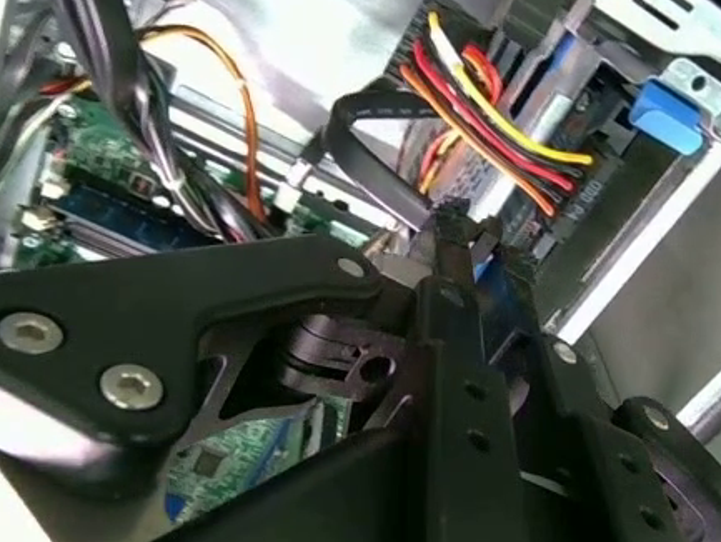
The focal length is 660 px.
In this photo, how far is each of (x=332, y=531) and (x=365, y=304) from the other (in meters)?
0.046

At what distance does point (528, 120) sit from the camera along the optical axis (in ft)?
0.563

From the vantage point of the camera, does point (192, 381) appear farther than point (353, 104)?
No

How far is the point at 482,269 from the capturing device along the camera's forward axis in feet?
0.496

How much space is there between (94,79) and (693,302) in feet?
0.691

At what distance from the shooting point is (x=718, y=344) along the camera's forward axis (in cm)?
20.6

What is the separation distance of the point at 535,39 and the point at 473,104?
0.099 feet

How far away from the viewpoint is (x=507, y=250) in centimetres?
15.2

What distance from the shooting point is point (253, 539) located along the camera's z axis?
6.5 centimetres

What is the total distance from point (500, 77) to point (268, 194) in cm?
13.7

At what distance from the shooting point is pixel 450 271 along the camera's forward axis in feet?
0.423

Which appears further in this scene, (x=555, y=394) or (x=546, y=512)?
(x=555, y=394)

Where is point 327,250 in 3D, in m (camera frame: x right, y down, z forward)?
(-0.005, -0.003, 0.114)

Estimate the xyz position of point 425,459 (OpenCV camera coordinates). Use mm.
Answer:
(8, 22, 76)

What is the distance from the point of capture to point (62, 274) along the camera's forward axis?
8.2 centimetres

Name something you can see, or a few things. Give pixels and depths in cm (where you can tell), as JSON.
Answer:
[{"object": "looped black cable", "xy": [365, 162]}, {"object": "small black connector", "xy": [485, 229], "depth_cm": 15.6}]

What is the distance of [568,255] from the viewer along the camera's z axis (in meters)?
0.172

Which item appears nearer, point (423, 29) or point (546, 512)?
point (546, 512)
